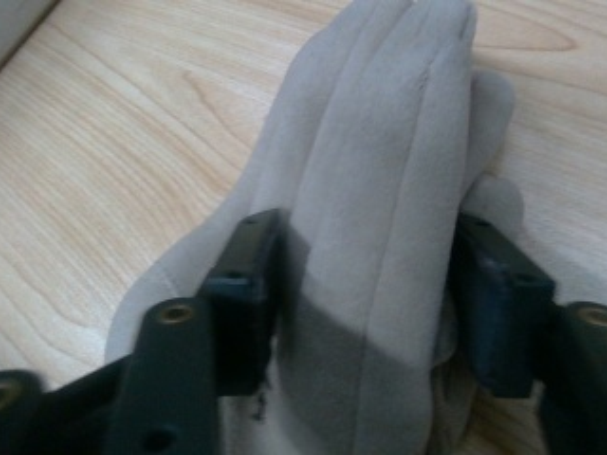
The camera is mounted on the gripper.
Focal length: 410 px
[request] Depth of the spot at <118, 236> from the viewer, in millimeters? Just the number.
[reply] 150
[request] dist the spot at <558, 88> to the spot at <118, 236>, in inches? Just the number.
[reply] 6.0
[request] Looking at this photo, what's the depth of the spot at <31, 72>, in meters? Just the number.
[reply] 0.194
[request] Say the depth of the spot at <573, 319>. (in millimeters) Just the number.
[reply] 64
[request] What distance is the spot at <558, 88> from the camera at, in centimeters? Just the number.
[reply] 11.8
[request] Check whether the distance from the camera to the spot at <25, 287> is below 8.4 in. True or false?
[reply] true
